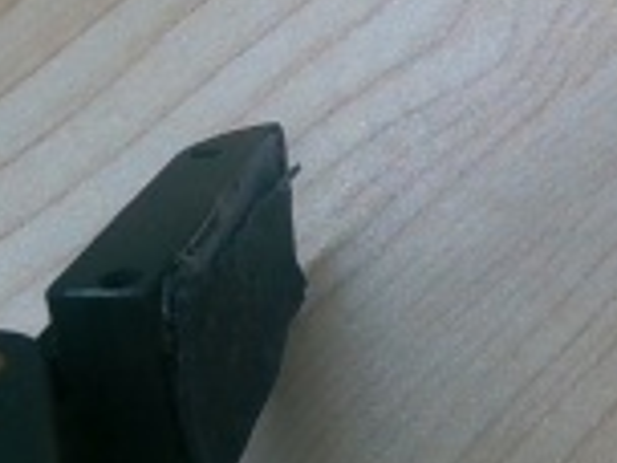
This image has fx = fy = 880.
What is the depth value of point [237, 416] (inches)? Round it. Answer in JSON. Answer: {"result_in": 3}
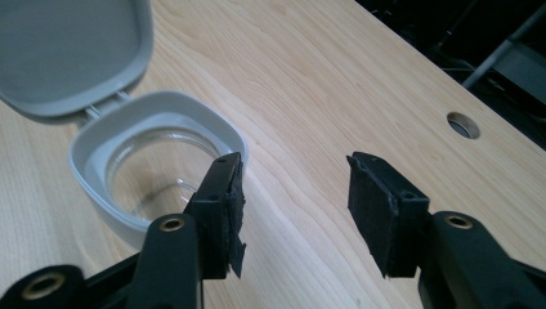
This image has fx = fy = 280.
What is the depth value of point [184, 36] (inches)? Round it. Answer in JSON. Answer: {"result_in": 14}
